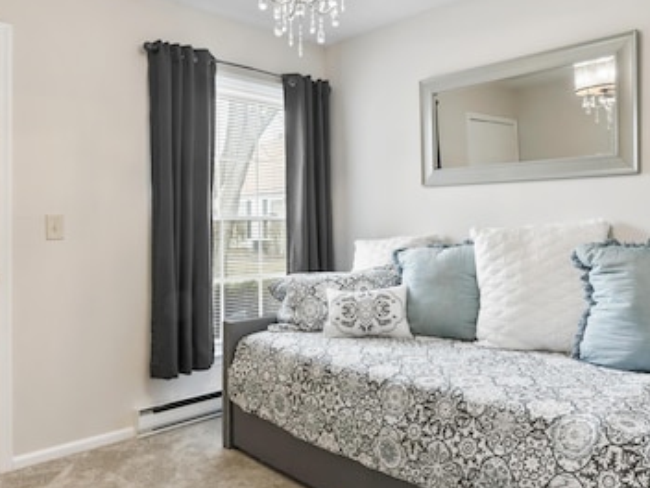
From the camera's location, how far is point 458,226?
10.4 ft

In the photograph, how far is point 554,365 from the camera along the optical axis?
212 centimetres

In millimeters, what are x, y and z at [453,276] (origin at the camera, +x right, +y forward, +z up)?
(638, 2753, -157)

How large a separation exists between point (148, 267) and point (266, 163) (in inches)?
41.2

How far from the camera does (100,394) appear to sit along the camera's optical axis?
2.94 m

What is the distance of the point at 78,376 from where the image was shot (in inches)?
113

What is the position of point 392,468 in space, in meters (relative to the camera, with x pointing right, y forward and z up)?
(0.24, 2.00, -0.79)

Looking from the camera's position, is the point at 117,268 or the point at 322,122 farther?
the point at 322,122

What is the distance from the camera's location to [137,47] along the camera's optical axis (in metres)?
3.01

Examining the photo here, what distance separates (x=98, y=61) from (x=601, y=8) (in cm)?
248

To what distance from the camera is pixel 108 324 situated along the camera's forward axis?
2.95 meters

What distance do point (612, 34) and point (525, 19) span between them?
0.46 meters

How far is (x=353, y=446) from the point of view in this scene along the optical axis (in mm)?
2156

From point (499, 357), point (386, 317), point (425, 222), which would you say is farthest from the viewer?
point (425, 222)

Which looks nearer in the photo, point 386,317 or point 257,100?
point 386,317

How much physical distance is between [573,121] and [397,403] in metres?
1.63

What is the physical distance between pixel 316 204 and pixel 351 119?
634 mm

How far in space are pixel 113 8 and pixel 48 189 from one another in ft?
3.32

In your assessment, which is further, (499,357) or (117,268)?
(117,268)

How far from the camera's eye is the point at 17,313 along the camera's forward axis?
2664 mm

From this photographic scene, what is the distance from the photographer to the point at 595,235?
8.16 ft

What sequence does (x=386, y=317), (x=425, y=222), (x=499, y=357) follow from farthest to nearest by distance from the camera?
(x=425, y=222) > (x=386, y=317) > (x=499, y=357)

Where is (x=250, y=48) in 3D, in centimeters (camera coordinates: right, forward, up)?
(-47, 350, 123)
